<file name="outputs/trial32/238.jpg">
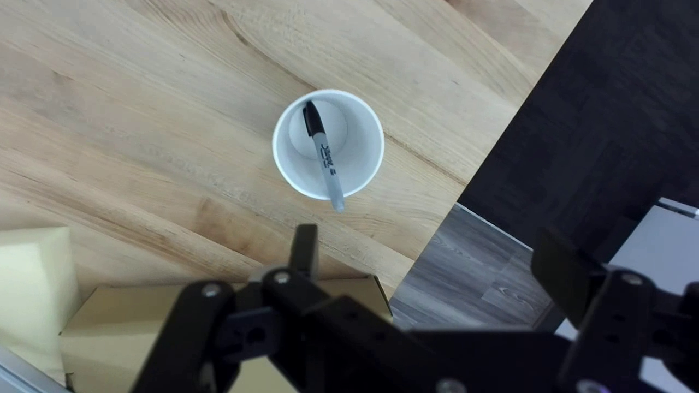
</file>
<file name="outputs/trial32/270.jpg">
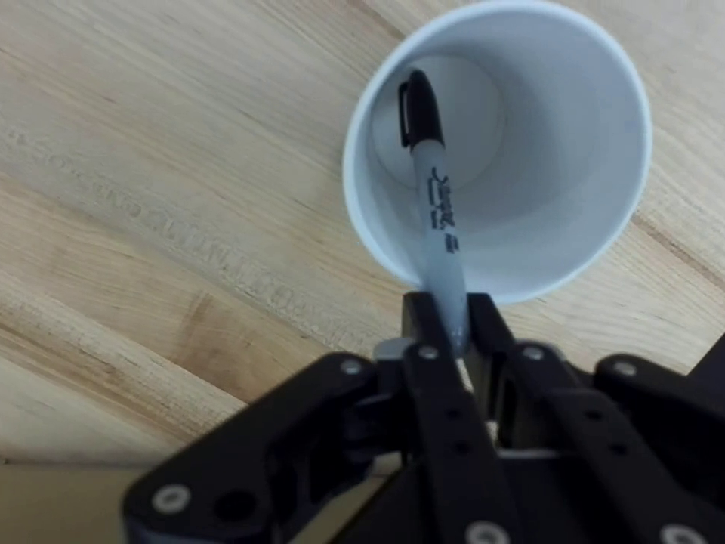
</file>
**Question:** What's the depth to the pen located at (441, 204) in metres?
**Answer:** Roughly 0.18 m

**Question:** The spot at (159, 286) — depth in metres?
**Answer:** Roughly 0.27 m

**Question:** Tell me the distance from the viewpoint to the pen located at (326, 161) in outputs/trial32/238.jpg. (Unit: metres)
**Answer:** Roughly 0.34 m

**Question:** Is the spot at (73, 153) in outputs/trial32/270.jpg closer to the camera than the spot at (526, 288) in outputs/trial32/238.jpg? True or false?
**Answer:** True

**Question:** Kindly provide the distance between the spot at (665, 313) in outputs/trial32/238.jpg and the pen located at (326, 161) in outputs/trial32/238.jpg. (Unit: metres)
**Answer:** Roughly 0.26 m

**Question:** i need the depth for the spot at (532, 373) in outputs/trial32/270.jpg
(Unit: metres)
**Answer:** Roughly 0.12 m

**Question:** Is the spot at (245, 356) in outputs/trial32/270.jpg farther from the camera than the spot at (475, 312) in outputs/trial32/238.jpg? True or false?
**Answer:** False

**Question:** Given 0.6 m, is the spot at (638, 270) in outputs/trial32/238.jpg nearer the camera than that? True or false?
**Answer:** False

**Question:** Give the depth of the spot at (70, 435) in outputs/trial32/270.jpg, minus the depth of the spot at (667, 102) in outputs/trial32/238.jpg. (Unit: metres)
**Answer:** -1.20 m

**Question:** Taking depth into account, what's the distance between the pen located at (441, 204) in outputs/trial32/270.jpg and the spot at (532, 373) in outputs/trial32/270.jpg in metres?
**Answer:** Roughly 0.07 m

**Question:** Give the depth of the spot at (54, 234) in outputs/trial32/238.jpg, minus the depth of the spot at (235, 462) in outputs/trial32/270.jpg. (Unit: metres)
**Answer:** 0.29 m

